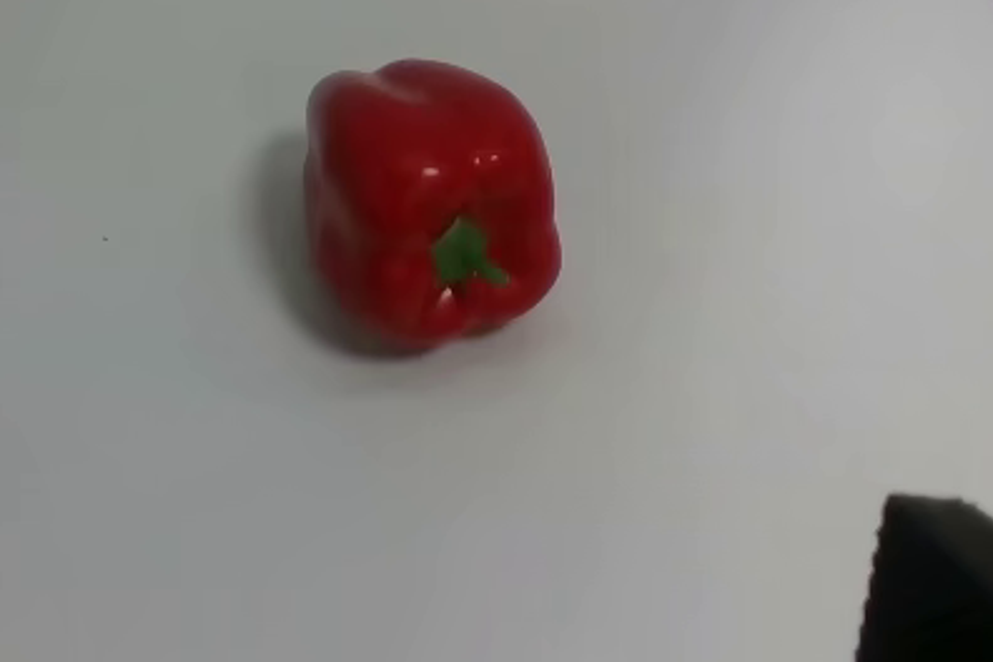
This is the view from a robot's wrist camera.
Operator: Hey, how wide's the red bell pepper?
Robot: 7.5 centimetres
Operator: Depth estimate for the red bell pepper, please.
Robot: 43.7 centimetres
